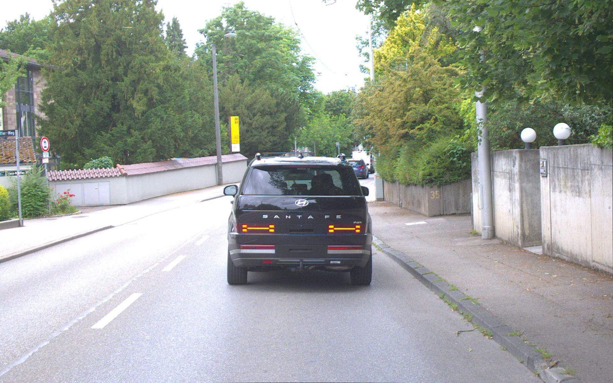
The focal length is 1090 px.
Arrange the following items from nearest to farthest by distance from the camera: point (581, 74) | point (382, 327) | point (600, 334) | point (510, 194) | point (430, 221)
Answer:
1. point (581, 74)
2. point (600, 334)
3. point (382, 327)
4. point (510, 194)
5. point (430, 221)

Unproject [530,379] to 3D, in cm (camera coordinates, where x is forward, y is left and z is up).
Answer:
(836, -172, -146)

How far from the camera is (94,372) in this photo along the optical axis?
8512 mm

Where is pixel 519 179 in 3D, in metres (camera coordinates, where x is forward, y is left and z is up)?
(18.36, -3.61, 0.14)

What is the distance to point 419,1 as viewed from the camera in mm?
22736

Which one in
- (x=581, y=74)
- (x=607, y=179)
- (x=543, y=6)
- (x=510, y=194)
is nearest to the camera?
(x=581, y=74)

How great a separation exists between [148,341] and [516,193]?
9872 millimetres

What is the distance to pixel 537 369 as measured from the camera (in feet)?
27.4

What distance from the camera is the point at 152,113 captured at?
57.5 meters

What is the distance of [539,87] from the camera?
27.9ft

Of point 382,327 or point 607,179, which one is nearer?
point 382,327

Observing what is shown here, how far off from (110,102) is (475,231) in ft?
122

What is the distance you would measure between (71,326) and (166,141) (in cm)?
4758

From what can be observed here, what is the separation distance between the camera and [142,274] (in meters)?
17.2

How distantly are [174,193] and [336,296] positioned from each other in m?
45.7

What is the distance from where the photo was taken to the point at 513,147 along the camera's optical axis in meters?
21.4

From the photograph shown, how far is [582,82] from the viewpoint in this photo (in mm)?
8318

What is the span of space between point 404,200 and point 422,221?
8.44 m

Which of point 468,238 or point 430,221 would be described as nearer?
point 468,238

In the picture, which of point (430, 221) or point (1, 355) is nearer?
point (1, 355)

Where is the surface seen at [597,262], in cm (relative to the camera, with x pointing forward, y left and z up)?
(1395, -373, -95)

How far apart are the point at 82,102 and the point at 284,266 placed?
4773 cm

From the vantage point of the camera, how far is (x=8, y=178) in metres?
43.5
